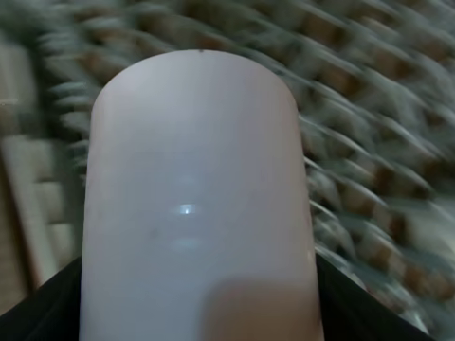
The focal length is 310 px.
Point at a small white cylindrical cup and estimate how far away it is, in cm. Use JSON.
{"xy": [195, 189], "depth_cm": 6.9}
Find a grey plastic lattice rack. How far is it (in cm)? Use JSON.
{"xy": [393, 142], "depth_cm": 32.1}
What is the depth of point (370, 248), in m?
0.32
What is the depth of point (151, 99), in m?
0.08
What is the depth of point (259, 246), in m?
0.07
